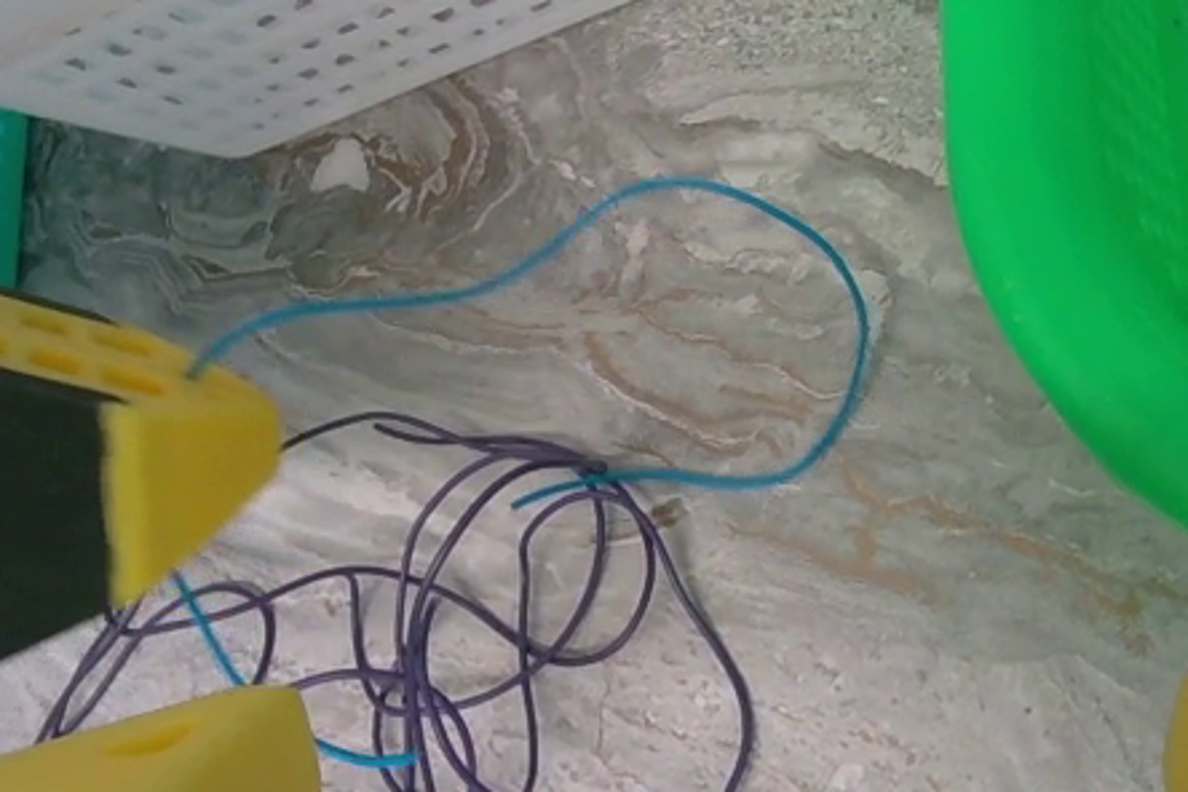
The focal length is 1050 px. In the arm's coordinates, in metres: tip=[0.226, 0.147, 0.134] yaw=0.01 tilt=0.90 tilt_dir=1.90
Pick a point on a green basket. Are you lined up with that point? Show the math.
Green basket: pixel (1127, 279)
Spot straight below the gripper: (974, 745)
Gap right in the picture: about 0.038 m
Gap up in the picture: about 0.048 m
Picture right, in the arm's axes = (cos(yaw), sin(yaw)) = (cos(0.01), sin(0.01)) = (1.000, 0.010)
Picture up, in the arm's axes = (-sin(yaw), cos(yaw)) = (-0.010, 1.000)
Move = gap right * picture right + gap up * picture up = 0.038 * (1.000, 0.010) + 0.048 * (-0.010, 1.000) = (0.038, 0.048) m
New position = tip + move = (0.226, 0.147) + (0.038, 0.048) = (0.264, 0.195) m
Distance to move = sqrt(0.038^2 + 0.048^2) = 0.061 m
Lined up (within 0.02 m)? 0.061 >= 0.02, so no
